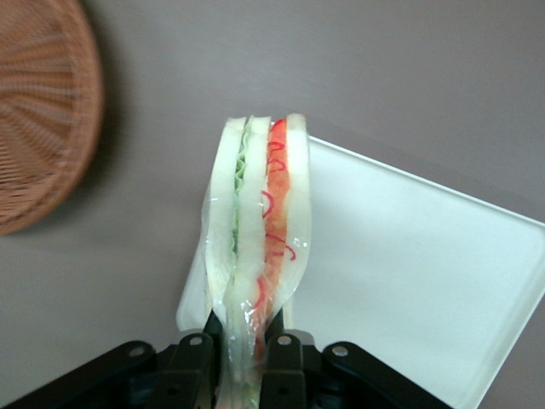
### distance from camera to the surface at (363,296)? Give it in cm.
37.8 centimeters

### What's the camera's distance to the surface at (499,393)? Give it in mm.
402 millimeters

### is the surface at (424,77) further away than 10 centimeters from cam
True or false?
True

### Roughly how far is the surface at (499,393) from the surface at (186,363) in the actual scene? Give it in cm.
46.0 centimeters

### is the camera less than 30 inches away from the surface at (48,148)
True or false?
True

